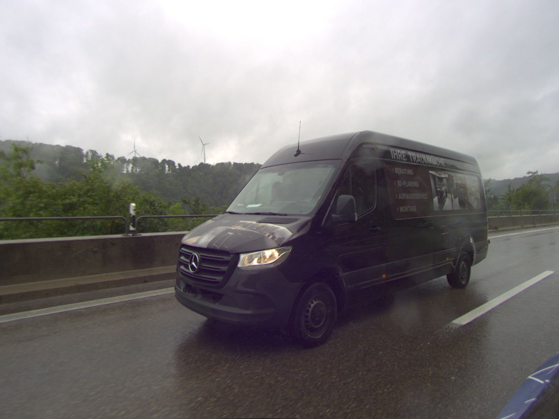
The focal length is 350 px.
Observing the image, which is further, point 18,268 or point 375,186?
point 18,268

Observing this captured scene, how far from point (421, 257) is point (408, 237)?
0.63m

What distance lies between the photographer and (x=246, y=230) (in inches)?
158

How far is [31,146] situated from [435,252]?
756 inches

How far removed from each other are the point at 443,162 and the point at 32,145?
1879 cm

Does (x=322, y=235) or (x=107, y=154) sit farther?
(x=107, y=154)

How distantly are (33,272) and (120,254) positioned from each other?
1.52 metres

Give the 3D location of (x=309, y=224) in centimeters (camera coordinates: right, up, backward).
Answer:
(33, -16, -386)

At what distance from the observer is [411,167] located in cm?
541

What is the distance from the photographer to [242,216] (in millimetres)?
4555

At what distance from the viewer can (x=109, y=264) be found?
6.76m

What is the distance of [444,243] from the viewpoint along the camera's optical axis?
616cm

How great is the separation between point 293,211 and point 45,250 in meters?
4.80

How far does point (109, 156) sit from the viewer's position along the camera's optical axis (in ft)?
49.5

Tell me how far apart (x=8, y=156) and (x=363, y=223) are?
19.8 meters

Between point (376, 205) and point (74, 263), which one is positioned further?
point (74, 263)

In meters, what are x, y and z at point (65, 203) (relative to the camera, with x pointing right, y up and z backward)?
(-7.45, 0.21, -11.71)

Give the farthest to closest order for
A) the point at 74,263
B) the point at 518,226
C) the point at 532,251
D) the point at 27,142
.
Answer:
1. the point at 518,226
2. the point at 27,142
3. the point at 532,251
4. the point at 74,263

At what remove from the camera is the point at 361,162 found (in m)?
4.55

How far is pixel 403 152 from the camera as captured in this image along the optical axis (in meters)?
5.27

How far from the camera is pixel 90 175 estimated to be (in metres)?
12.1

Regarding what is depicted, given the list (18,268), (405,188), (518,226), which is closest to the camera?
(405,188)

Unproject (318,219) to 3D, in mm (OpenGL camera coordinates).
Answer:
(437, -112, -3898)
